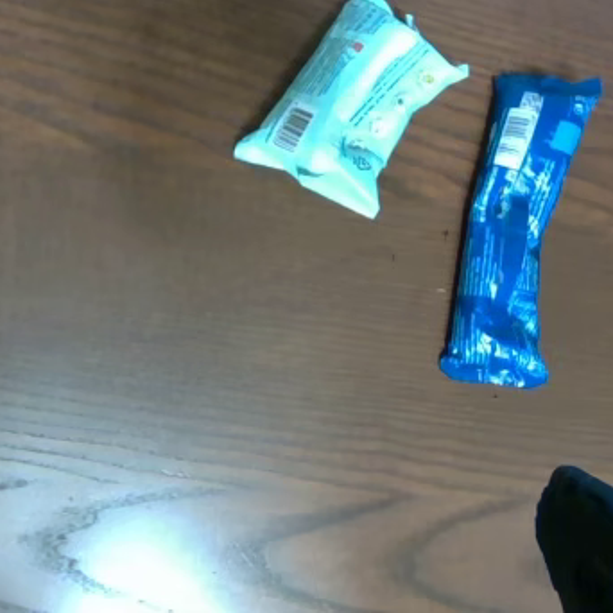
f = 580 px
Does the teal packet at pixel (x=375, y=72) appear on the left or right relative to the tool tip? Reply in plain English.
Right, I think.
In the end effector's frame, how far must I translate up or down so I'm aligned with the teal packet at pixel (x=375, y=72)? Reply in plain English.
It's 1.6 in up in the gripper's frame.
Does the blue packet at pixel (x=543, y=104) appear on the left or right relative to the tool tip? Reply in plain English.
Right, I think.
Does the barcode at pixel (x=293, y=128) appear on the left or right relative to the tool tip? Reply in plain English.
Right, I think.
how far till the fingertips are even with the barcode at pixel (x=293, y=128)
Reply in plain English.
Still 9.7 in.
